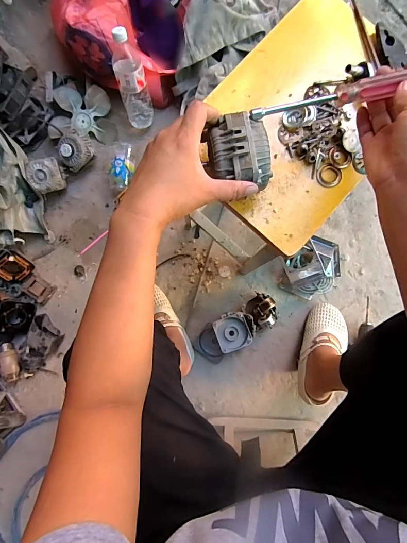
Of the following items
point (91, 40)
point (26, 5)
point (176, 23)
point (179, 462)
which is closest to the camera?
point (179, 462)

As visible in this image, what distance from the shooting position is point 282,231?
41.4 centimetres

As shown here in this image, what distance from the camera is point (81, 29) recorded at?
0.702m

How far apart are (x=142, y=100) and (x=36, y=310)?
2.066ft

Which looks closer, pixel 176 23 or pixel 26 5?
pixel 176 23

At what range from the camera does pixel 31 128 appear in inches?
33.65

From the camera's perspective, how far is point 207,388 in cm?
83.5

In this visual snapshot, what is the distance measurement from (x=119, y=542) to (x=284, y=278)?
709 mm

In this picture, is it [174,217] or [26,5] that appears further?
[26,5]

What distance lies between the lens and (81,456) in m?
0.248

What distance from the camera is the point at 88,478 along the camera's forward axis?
235 millimetres

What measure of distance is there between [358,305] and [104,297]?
737 mm

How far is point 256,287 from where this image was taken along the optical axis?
33.61 inches

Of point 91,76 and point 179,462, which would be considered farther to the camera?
point 91,76

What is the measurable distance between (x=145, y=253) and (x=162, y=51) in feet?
2.694

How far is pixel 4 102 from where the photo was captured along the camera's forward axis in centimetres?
77.3

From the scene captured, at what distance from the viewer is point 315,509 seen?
0.265 metres

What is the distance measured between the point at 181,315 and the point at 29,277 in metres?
0.431

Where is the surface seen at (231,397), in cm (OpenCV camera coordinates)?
(7.5, 33.6, 83.0)

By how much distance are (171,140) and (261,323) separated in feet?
1.946

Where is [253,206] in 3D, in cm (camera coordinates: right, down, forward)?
(6.7, -8.7, 41.7)

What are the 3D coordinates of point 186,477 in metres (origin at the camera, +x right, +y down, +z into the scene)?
(-0.022, 0.264, 0.400)

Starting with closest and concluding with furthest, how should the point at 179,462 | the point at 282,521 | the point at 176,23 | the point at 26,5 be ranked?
the point at 282,521
the point at 179,462
the point at 176,23
the point at 26,5
